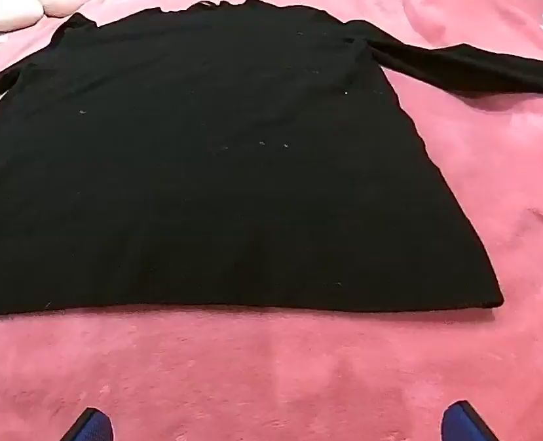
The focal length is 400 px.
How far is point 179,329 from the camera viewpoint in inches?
7.77

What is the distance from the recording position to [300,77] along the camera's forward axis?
1.131 feet

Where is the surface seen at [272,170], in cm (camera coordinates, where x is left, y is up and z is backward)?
(-0.1, 3.2, -25.9)

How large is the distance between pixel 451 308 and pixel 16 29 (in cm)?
103.1

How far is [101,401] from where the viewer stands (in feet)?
0.568

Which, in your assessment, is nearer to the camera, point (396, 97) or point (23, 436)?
point (23, 436)

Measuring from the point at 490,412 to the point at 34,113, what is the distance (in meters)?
0.423

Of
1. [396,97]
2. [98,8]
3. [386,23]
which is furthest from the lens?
[98,8]

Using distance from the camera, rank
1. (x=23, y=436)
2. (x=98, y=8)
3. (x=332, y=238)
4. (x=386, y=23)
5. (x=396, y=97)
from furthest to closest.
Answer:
(x=98, y=8), (x=386, y=23), (x=396, y=97), (x=332, y=238), (x=23, y=436)

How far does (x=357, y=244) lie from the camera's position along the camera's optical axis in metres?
0.226

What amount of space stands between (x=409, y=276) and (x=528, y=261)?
107 mm

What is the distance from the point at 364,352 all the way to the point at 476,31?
0.548 m

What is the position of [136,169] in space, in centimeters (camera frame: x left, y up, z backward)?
(9.0, 3.6, -26.0)

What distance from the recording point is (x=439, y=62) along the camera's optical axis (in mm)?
421

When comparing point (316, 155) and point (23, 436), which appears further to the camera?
point (316, 155)

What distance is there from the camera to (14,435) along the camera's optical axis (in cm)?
15.8

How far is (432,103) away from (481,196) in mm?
137

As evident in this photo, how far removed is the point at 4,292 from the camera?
0.206m

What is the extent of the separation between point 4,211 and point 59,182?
0.152 feet

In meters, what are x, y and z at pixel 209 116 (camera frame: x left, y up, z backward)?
(0.046, 0.079, -0.298)

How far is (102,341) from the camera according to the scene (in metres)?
0.192

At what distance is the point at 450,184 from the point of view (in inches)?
10.98

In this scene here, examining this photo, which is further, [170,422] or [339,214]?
[339,214]
